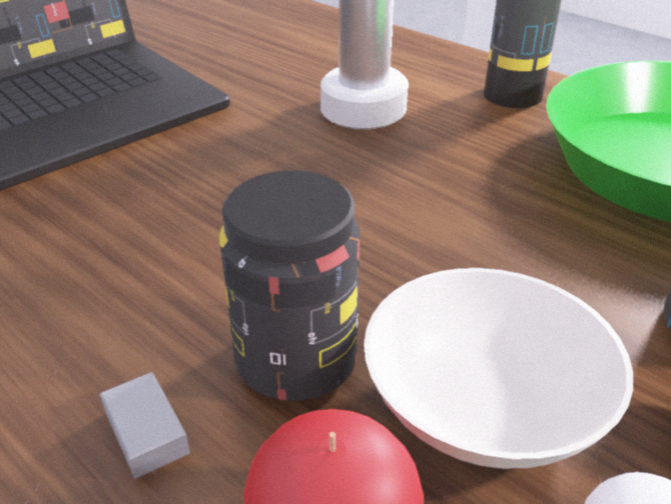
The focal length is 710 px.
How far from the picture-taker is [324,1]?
2.424 metres

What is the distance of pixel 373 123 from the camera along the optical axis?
0.692 m

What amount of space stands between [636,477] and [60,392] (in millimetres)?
324

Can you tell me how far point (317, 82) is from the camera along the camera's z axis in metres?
0.787

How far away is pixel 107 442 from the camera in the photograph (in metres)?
0.402

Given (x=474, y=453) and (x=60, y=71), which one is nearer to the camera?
(x=474, y=453)

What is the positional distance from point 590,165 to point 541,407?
24.1 centimetres

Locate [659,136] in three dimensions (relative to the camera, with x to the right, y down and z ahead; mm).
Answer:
(299, -107, 675)

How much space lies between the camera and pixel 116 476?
38.4 cm

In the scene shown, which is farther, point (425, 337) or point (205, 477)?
point (425, 337)

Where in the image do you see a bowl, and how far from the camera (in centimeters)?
(497,367), 44.5 centimeters

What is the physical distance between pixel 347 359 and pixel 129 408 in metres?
0.130

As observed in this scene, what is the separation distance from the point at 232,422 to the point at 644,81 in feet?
1.764

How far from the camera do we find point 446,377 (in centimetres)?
43.8

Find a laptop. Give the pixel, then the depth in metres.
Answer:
[2,92], 0.749 metres

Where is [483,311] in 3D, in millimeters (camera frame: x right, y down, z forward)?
(94, 38, 457)

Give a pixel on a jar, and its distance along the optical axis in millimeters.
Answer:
(292,282), 364 millimeters

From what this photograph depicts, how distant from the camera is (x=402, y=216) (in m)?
0.581

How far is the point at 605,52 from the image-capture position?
8.473 ft

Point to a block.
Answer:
(145, 424)
